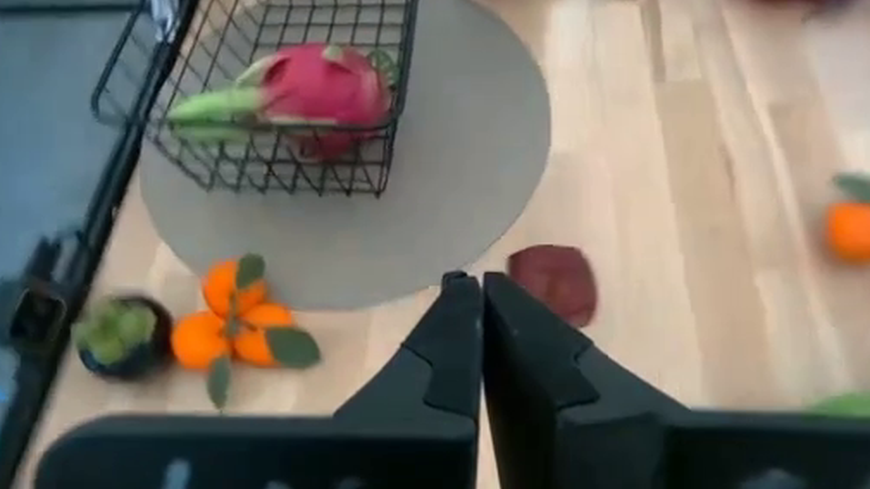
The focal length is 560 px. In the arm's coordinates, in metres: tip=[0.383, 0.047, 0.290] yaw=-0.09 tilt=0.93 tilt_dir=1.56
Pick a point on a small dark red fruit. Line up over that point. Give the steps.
Small dark red fruit: at (553, 279)
Going straight down, the gripper lands at: (478, 484)
Error right in the picture ≈ 0.054 m
Error up in the picture ≈ 0.107 m
Picture right, in the arm's axes = (cos(yaw), sin(yaw)) = (cos(-0.09), sin(-0.09)) = (0.996, -0.090)
Picture up, in the arm's axes = (-sin(yaw), cos(yaw)) = (0.090, 0.996)
Move = error right · picture right + error up · picture up = 0.054 · (0.996, -0.090) + 0.107 · (0.090, 0.996) = (0.063, 0.102) m
Target = tip + move = (0.383, 0.047) + (0.063, 0.102) = (0.446, 0.149) m
Distance to move = √(0.063² + 0.102²) = 0.120 m
Lined up already (within 0.02 m)? 0.120 ≥ 0.02, so no
